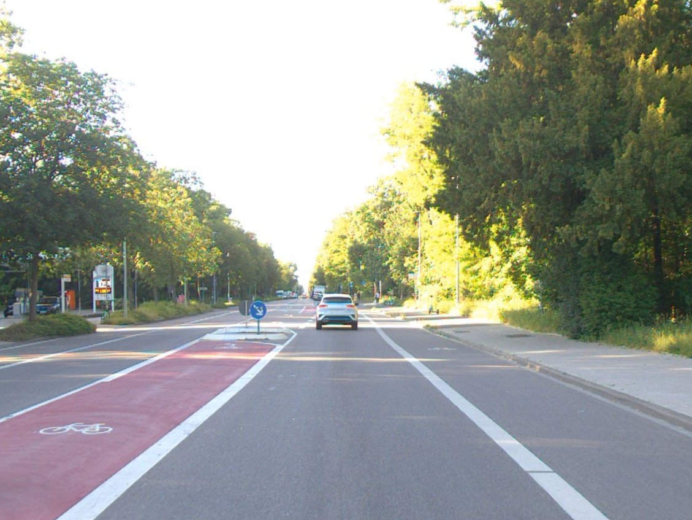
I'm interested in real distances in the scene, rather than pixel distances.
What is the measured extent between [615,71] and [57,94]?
2580 cm

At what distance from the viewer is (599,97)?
954 inches

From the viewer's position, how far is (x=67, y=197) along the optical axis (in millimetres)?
41419

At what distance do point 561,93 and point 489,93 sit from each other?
2031 millimetres

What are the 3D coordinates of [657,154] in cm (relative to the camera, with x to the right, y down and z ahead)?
(740, -239, 2323)

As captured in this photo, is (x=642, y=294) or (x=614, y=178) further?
(x=642, y=294)

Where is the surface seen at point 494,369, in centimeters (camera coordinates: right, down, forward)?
(294, 206, 1938)

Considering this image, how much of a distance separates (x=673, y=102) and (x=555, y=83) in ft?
10.9

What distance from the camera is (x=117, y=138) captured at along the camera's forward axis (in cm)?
4243

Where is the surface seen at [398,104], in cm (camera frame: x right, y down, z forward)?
(418, -1174, 7867)

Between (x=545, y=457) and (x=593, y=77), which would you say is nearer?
(x=545, y=457)

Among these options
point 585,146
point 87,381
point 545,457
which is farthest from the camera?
point 585,146

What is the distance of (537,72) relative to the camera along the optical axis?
2626 cm

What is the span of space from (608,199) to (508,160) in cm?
312

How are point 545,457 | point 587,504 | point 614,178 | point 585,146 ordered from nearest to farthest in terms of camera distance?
1. point 587,504
2. point 545,457
3. point 614,178
4. point 585,146

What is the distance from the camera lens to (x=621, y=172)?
23.1 metres

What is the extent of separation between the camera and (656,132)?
22971 mm

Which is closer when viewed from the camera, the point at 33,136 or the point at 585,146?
the point at 585,146

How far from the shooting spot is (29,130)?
4015 centimetres

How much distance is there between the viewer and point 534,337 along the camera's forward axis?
1139 inches

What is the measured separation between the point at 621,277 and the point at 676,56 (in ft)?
19.8

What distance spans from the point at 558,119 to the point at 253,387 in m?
12.4

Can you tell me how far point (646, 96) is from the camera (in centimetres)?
2369
